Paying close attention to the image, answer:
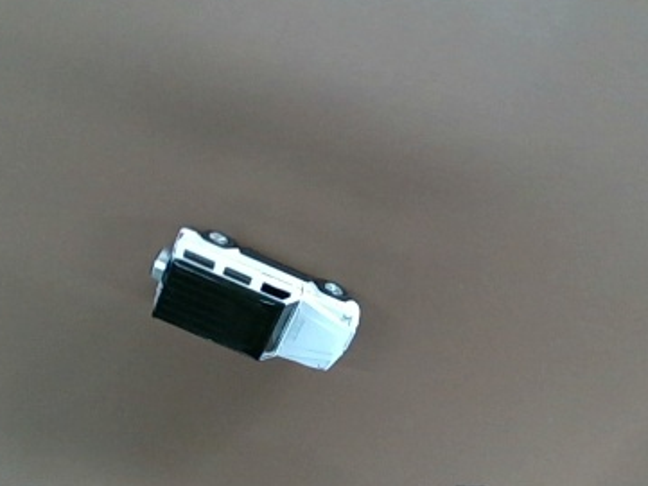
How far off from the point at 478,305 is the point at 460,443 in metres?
0.107

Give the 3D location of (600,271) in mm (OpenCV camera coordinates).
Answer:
(174, 18, 446)

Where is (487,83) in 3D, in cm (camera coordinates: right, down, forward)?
(9.5, -9.3, 40.9)

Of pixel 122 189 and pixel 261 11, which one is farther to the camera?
pixel 122 189

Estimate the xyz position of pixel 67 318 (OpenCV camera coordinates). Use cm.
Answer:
(-17.7, 5.2, 47.2)

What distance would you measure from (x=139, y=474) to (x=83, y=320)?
0.129 meters

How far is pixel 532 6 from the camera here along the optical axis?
0.394 metres

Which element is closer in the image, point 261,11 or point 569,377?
point 261,11

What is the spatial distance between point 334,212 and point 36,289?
0.689 feet

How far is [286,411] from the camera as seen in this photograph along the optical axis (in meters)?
0.490

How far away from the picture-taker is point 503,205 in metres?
0.434

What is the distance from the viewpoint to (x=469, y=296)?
455mm

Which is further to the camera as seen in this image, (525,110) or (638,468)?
(638,468)

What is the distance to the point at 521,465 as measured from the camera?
1.628 feet

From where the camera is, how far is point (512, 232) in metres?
0.439

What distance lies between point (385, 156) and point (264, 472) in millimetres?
249

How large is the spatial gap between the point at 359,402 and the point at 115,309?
0.180m

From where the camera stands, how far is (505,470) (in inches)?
19.62

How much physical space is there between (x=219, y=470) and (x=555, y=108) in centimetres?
33.9

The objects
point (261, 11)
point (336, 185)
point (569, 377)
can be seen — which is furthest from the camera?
point (569, 377)

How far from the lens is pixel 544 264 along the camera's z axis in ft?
1.462

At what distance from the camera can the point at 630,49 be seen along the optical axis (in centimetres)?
40.0

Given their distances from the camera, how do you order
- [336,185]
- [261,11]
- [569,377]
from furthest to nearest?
[569,377] → [336,185] → [261,11]
